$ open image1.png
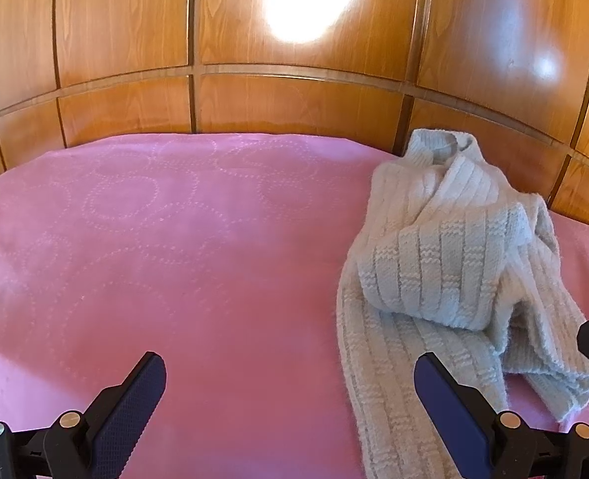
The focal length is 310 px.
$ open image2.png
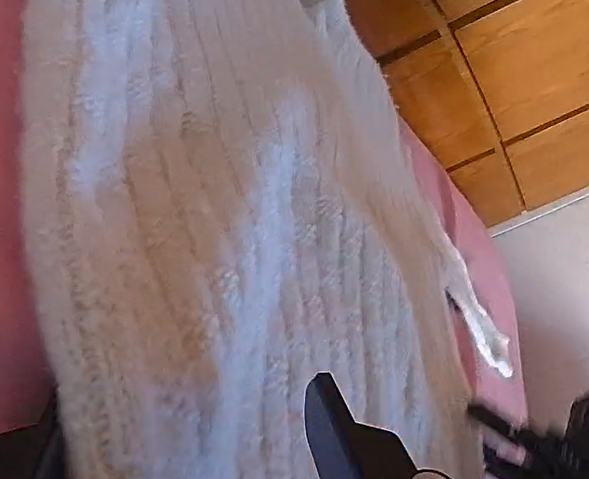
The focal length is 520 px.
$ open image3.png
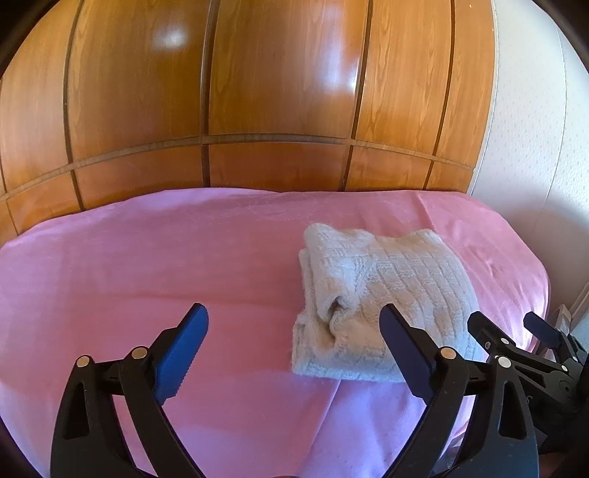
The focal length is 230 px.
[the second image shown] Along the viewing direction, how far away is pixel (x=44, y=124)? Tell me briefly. Pixel (x=44, y=124) sits about 5.6 in away.
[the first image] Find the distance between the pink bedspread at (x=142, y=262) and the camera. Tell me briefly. It's roughly 10.2 in from the lens.
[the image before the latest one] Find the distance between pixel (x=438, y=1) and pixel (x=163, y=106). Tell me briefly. Estimated: 24.1 in.
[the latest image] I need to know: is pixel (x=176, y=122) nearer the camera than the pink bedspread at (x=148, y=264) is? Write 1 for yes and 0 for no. 0
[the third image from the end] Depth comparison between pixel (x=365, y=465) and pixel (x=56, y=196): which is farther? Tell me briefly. It would be pixel (x=56, y=196).
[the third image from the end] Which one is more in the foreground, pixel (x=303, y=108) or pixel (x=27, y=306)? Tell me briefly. Pixel (x=27, y=306) sits closer.
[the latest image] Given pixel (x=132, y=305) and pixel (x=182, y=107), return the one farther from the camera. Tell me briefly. Pixel (x=182, y=107).
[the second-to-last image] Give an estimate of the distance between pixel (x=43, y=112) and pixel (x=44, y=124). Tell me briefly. ~0.2 in
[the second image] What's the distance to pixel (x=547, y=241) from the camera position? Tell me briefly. 47.0 in, roughly.
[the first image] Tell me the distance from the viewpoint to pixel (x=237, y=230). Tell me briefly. Roughly 12.0 in.
